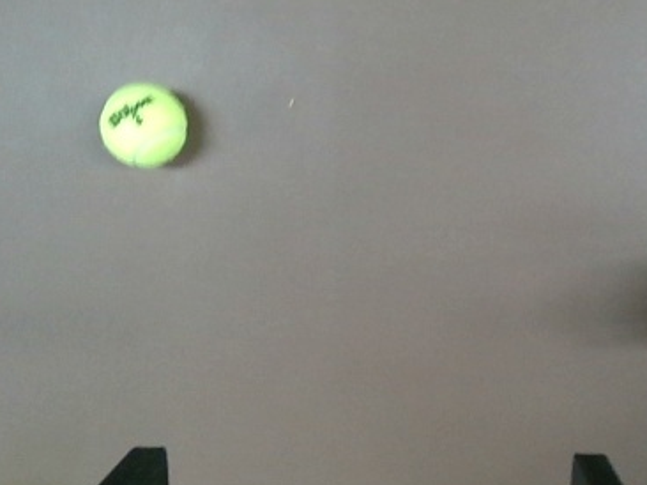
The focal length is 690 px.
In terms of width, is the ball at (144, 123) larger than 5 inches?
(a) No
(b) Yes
(a) No

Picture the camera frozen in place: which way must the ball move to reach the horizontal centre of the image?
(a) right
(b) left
(a) right

